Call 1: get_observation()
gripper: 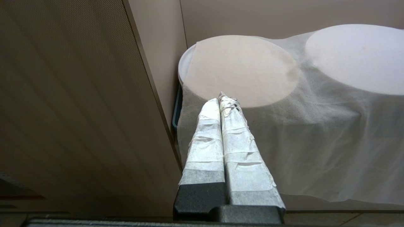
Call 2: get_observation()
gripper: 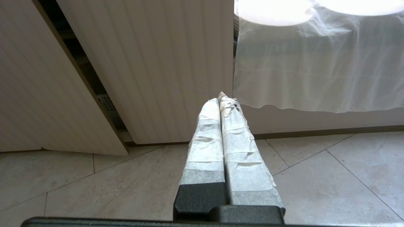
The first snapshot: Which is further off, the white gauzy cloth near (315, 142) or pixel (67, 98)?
white gauzy cloth near (315, 142)
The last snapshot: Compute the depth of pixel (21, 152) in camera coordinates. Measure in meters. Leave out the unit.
0.940
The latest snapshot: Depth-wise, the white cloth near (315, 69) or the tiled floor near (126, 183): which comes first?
white cloth
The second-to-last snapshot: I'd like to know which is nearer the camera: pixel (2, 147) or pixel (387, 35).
pixel (2, 147)
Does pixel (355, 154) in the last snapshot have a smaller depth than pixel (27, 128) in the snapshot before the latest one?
Nope.
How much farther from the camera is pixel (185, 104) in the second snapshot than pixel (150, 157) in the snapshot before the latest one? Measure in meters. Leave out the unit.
0.302
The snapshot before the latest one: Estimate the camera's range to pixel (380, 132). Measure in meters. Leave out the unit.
0.354
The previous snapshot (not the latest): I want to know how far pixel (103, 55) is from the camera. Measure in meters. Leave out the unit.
0.241
